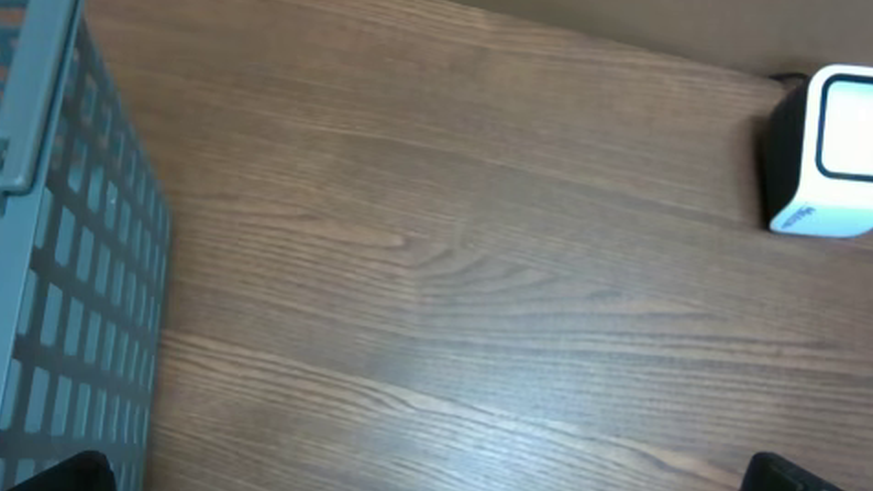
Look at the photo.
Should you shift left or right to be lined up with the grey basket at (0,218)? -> The answer is left.
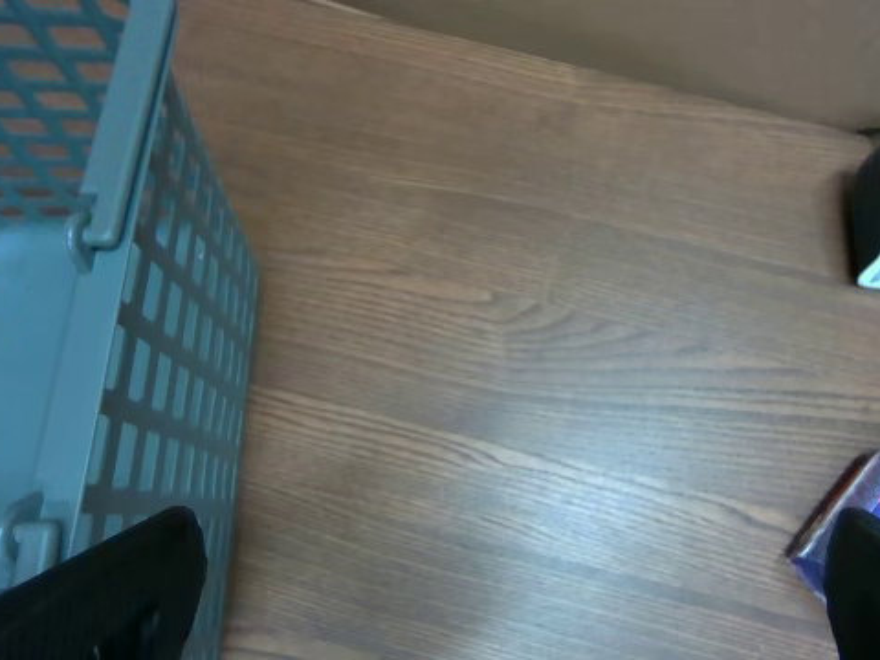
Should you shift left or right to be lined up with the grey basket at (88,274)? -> The answer is left.
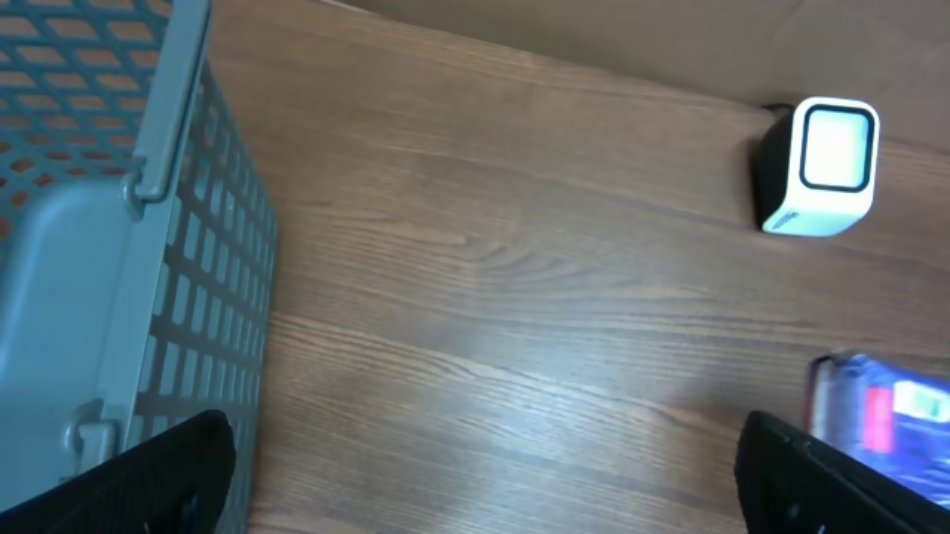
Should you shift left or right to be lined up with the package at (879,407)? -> The answer is right.
